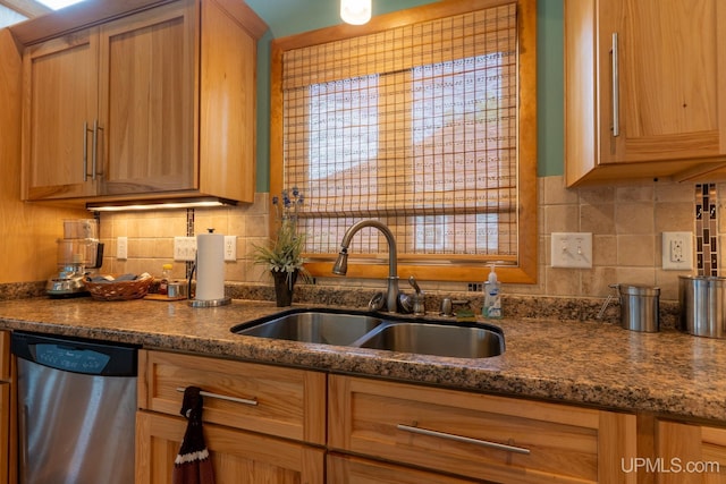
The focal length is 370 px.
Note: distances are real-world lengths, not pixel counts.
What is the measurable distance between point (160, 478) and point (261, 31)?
1.70 metres

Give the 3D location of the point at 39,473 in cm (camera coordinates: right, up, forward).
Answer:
(-103, -74, 117)

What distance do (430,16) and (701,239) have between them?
3.86ft

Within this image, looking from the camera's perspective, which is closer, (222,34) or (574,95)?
(574,95)

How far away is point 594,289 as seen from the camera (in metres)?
1.21

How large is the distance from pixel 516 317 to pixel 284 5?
5.30 ft

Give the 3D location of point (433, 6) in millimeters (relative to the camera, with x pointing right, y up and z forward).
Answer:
(268, 892, 1392)

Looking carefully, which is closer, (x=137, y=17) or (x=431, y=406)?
(x=431, y=406)

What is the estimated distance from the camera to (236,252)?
1663mm

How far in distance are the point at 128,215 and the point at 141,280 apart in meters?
0.45

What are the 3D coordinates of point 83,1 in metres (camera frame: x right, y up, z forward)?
(-1.10, 0.95, 1.45)

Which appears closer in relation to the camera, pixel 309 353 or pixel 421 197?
pixel 309 353

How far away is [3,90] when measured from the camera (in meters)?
1.60

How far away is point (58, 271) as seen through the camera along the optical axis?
179 cm

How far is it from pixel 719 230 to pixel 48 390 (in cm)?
210

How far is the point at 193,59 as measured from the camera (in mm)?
1354

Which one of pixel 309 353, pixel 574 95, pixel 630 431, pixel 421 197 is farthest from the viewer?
pixel 421 197

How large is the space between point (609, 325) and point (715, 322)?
0.24m

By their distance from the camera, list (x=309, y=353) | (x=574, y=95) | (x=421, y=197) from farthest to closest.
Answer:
(x=421, y=197), (x=574, y=95), (x=309, y=353)

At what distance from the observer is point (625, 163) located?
0.87m

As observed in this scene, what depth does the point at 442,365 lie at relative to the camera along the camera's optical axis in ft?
2.40

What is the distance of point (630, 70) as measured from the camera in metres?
0.85

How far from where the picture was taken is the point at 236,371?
90 cm
